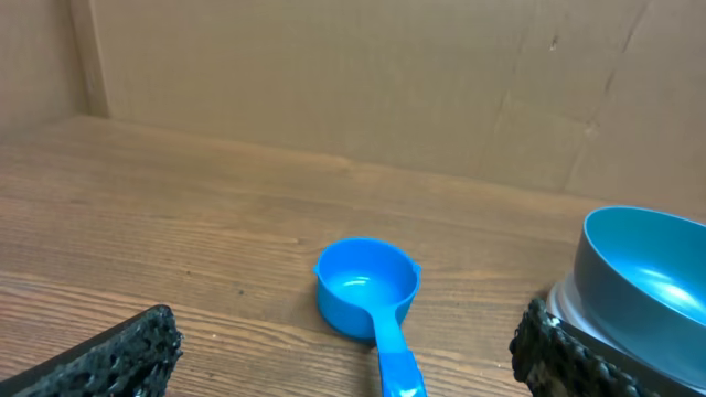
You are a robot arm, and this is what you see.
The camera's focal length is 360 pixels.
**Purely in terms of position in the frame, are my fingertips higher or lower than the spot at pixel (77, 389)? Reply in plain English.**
In the frame, the fingertips appear higher than the spot at pixel (77, 389).

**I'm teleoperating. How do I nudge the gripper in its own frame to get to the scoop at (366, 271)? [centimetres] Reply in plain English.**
In the end effector's own frame, reaching the scoop at (366, 271) takes a move of 1.3 cm to the right, 14.4 cm down and 21.1 cm forward.

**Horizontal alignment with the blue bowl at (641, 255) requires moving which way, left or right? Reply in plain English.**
In the photo, the blue bowl at (641, 255) is found to the right of the gripper.

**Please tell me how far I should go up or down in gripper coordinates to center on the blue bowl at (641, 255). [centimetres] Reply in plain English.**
The gripper's vertical error to the blue bowl at (641, 255), expressed in its own frame, is 13.0 cm down.

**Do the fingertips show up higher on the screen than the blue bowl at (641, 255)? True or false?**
False.

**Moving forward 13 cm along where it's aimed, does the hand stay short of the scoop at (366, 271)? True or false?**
True.

